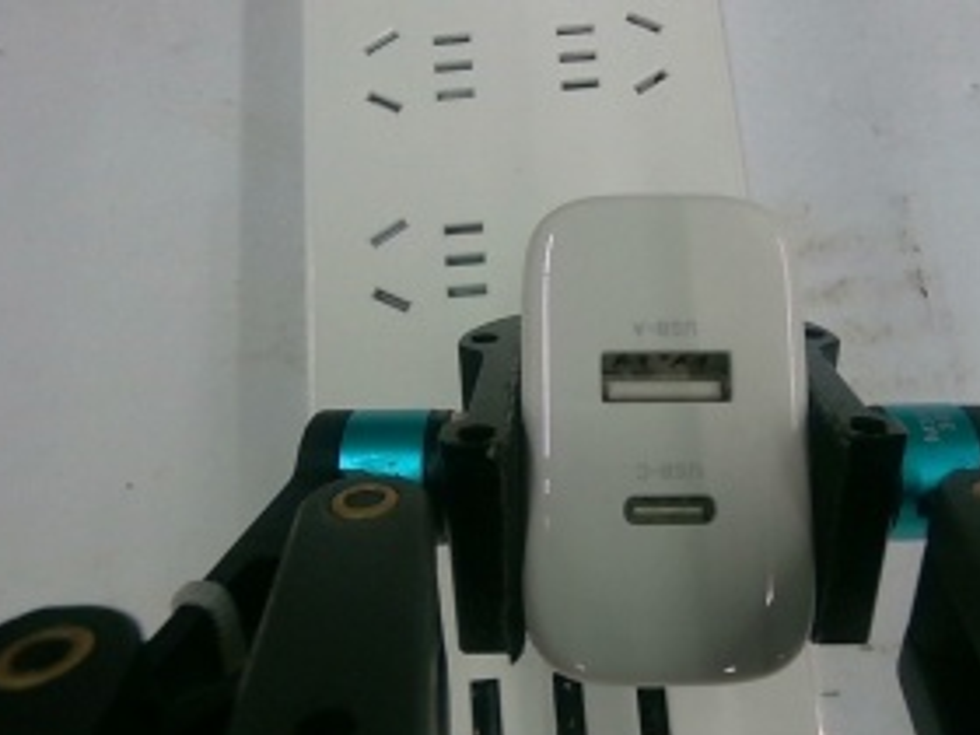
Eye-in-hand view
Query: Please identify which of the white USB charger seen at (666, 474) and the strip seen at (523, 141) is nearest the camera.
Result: white USB charger
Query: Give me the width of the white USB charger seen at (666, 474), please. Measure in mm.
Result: 33
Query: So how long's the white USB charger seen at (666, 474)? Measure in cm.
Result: 6.0
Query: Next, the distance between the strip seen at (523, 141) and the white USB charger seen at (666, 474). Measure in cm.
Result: 8.8
